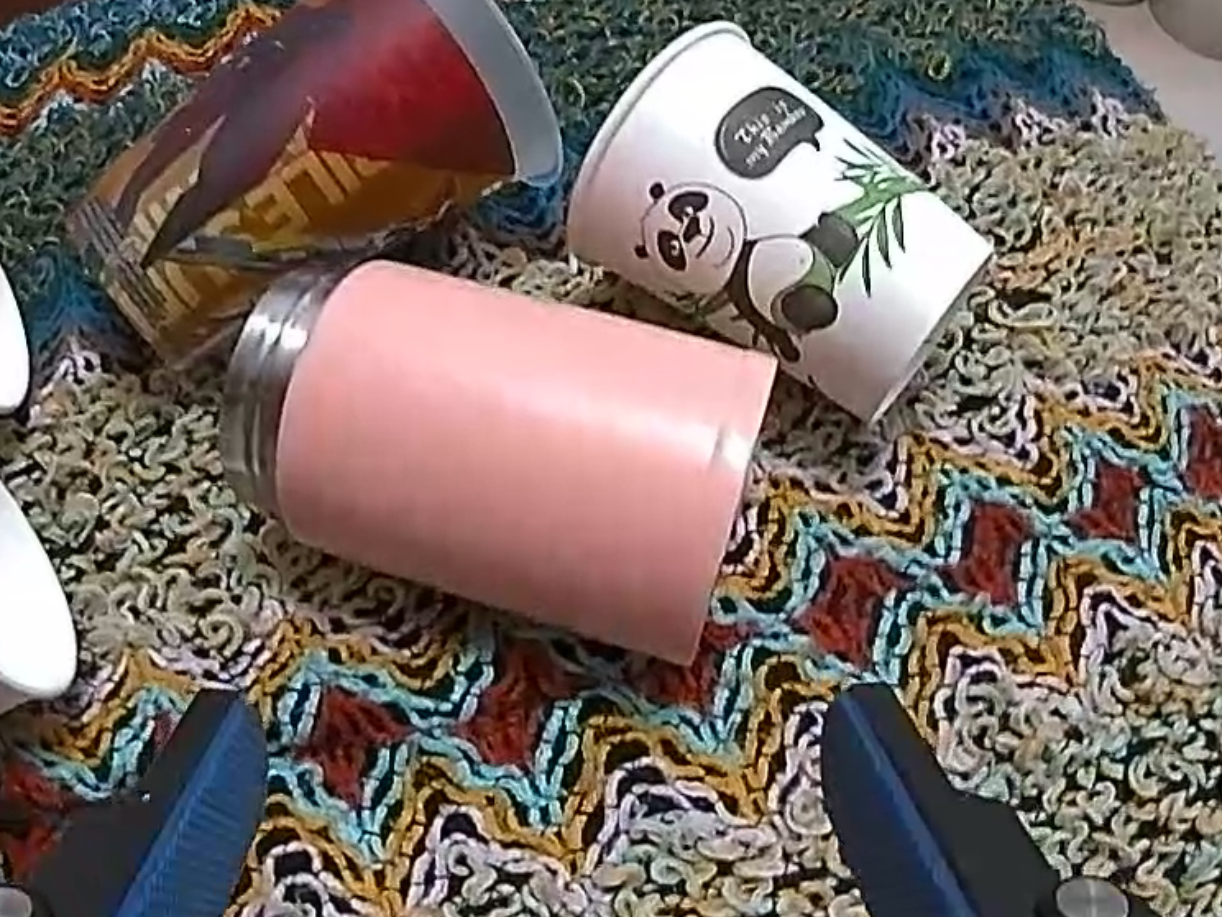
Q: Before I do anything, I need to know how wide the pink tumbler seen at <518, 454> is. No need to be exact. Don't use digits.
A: Six centimetres.
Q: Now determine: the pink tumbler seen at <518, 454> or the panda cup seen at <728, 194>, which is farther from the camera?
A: The panda cup.
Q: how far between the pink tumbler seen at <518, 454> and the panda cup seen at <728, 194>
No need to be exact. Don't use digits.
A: Eight centimetres.
